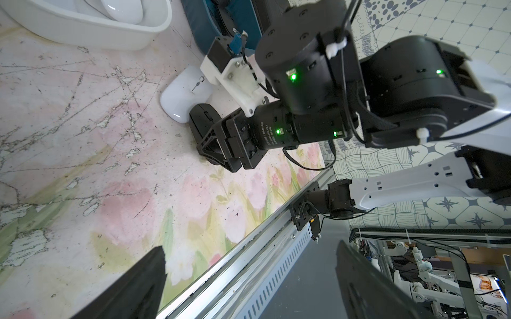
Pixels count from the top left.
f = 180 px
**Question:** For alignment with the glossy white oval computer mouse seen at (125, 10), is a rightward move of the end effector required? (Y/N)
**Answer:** N.

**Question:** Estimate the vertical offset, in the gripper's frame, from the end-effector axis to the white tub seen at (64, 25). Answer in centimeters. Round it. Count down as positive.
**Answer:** -12

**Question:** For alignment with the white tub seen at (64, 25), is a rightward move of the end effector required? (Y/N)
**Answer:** N.

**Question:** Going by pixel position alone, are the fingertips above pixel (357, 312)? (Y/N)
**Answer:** Y.

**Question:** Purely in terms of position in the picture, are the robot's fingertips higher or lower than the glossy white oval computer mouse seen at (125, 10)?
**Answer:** Lower.

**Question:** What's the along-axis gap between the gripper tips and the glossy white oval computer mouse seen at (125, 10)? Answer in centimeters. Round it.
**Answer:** 24

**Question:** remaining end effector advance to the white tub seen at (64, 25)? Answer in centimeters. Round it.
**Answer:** 15

